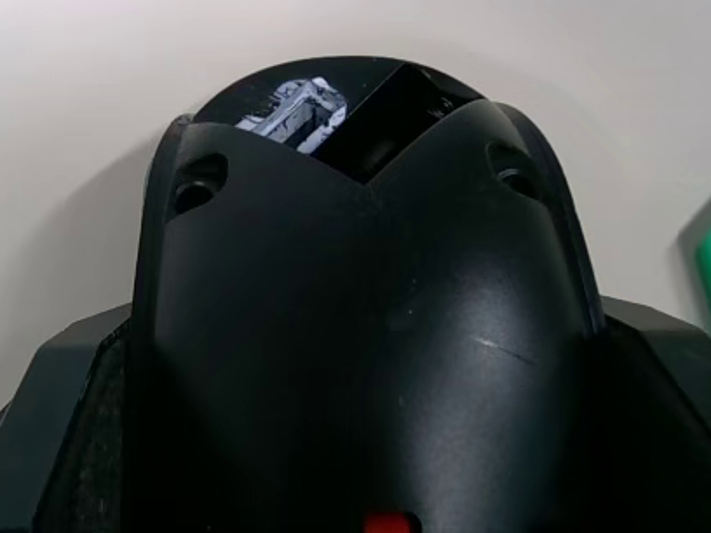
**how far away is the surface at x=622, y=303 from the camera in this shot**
The range from the camera to the surface at x=622, y=303 is 97mm.

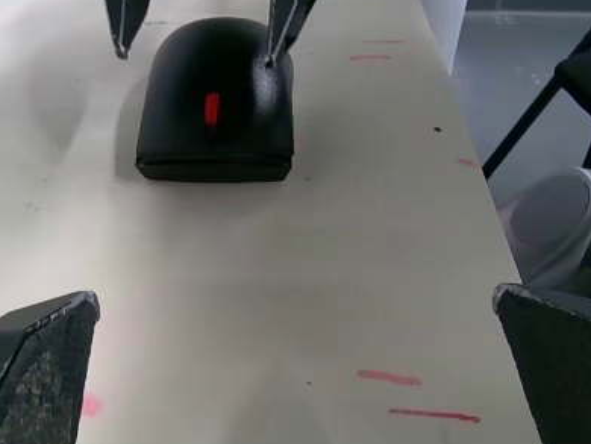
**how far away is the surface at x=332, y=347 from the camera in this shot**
The range from the camera to the surface at x=332, y=347 is 176mm.

